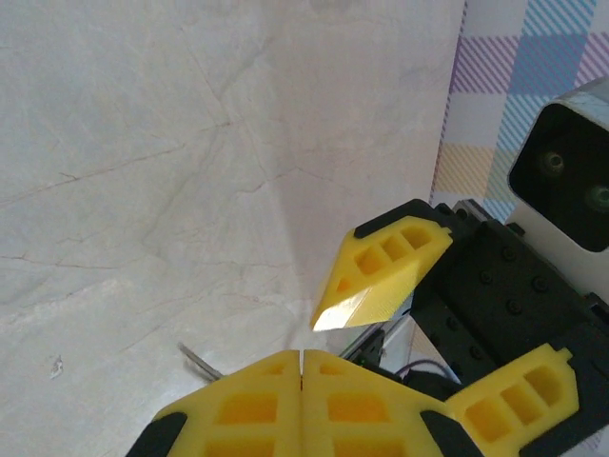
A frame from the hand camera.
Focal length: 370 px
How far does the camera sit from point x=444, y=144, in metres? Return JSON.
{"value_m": 0.680}

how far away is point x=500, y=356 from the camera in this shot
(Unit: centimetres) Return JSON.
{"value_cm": 15.8}

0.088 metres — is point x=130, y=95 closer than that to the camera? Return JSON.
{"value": false}

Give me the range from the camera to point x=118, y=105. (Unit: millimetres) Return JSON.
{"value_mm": 173}

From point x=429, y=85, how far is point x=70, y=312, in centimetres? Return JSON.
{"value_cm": 50.5}

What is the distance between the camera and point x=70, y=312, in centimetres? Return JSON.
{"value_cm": 17.8}

